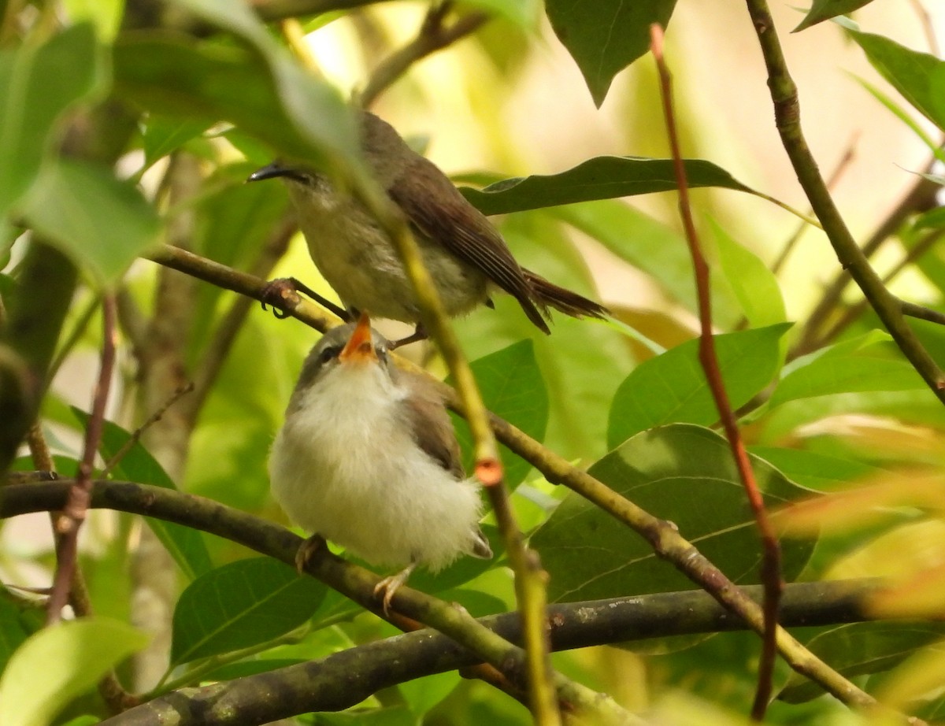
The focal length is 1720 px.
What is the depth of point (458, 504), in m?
0.642
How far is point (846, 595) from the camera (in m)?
0.488
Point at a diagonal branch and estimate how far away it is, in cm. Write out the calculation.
Location: (568, 479)
Endpoints: (166, 246), (869, 699)
Span in pixels = √((869 - 166)² + (699 - 246)²) = 836 px
True span ≈ 24.1 cm
Depth = focal length · true span / span in pixels = 1720 · 24.1 / 836 = 49.6 cm
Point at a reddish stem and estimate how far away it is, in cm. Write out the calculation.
Location: (721, 397)
Endpoints: (655, 24), (764, 713)
Span in pixels = √((764 - 655)² + (713 - 24)²) = 698 px
True span ≈ 16.9 cm
Depth = focal length · true span / span in pixels = 1720 · 16.9 / 698 = 41.6 cm
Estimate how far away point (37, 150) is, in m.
0.335
